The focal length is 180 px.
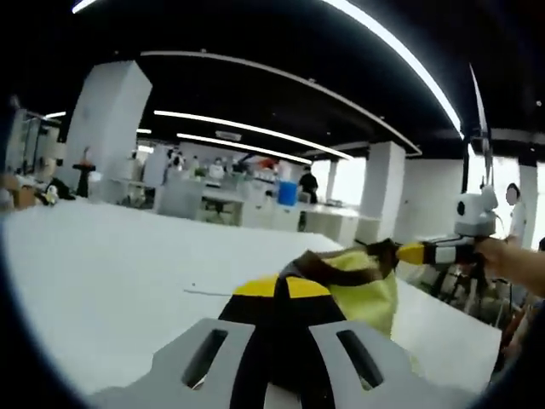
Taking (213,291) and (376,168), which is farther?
(376,168)

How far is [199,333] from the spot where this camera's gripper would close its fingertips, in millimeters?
80

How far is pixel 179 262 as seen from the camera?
1.442 feet

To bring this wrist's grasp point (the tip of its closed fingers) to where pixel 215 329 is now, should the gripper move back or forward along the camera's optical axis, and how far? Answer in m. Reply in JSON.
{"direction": "back", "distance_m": 0.070}

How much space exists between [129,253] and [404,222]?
17.655ft

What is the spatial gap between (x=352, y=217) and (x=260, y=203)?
167.1 centimetres

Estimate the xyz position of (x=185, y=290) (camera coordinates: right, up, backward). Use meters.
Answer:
(-0.212, -0.204, -0.328)

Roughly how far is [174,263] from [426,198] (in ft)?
17.050

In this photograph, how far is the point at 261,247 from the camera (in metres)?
0.730

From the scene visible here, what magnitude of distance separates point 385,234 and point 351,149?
2.770 meters

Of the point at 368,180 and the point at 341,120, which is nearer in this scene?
the point at 341,120

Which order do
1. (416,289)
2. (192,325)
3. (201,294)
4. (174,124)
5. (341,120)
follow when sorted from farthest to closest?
1. (174,124)
2. (341,120)
3. (416,289)
4. (201,294)
5. (192,325)

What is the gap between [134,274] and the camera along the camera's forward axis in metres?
0.302

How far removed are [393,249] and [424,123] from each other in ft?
13.201

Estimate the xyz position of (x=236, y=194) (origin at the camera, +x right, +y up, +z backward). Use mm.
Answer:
(-649, 77, -2653)

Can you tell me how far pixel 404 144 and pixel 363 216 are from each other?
7.911 ft

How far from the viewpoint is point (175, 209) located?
1565 millimetres

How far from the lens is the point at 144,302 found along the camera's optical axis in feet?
0.772

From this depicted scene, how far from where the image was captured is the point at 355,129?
3930 millimetres

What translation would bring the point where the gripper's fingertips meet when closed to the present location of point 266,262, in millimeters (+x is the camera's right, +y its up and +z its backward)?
(-44, -163, -464)

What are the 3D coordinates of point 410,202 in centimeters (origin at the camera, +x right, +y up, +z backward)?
(359.3, -7.0, -405.0)

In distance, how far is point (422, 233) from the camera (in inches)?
137.44

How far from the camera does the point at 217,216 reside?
3.824 metres

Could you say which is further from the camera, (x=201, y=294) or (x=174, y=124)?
(x=174, y=124)

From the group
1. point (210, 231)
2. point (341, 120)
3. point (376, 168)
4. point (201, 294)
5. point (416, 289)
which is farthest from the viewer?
point (376, 168)

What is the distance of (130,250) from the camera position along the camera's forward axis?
0.391 metres

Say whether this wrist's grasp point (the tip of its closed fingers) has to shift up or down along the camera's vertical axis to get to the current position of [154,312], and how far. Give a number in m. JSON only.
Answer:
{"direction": "down", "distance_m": 0.158}
